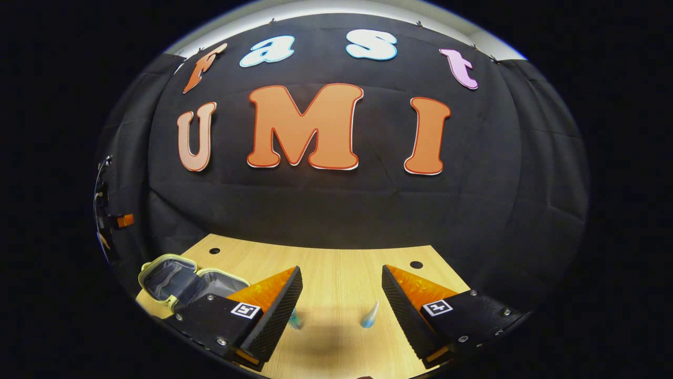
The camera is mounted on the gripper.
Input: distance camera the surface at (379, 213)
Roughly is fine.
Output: 61 centimetres
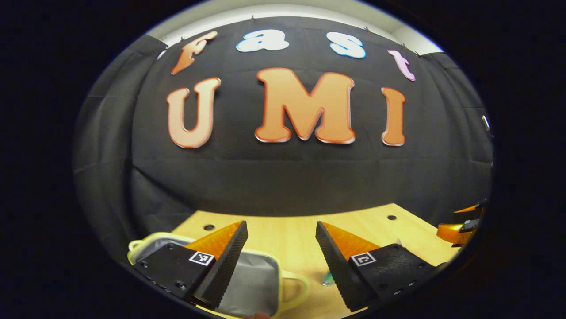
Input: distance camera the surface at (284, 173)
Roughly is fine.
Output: 56 centimetres
